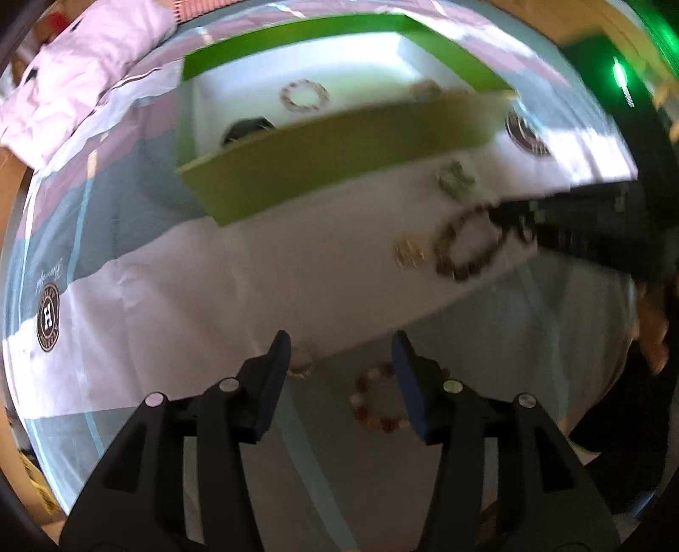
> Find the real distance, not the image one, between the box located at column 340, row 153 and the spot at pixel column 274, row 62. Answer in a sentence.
Taking depth into account, the box located at column 340, row 153 and the spot at pixel column 274, row 62 are 19.8cm apart.
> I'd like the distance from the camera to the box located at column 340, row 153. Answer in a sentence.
The box located at column 340, row 153 is at a depth of 16.4cm.
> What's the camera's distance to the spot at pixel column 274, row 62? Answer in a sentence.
Seen from the camera, the spot at pixel column 274, row 62 lies at a depth of 23.1cm.
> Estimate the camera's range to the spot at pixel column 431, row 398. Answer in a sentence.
In camera coordinates, the spot at pixel column 431, row 398 has a depth of 7.0cm.
